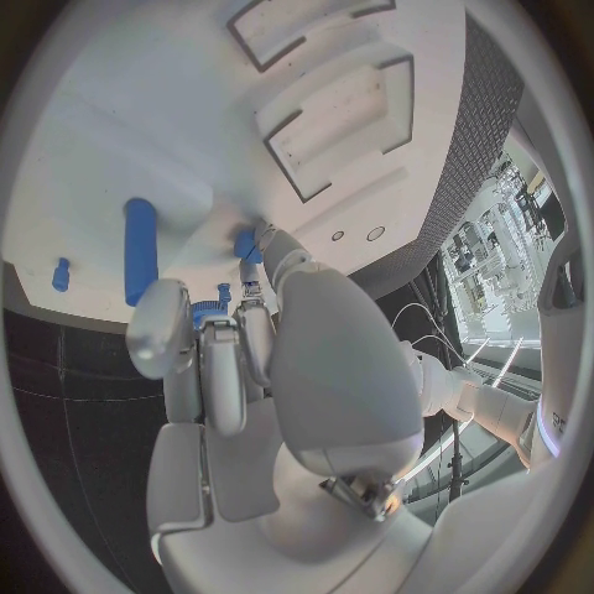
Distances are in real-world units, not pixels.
The direct distance between the point at (x=303, y=222) and the point at (x=282, y=162) works out to 7 centimetres.
The distance from the camera to the point at (x=303, y=222) is 13 centimetres.
From the lens, the point at (x=202, y=181) is about 7 centimetres away.
Out of the point at (x=248, y=139) and the point at (x=399, y=191), closest to the camera is the point at (x=248, y=139).
Between the point at (x=282, y=162) and the point at (x=438, y=240), the lens is nearest to the point at (x=282, y=162).
The camera depth at the point at (x=165, y=259) is 10 centimetres.
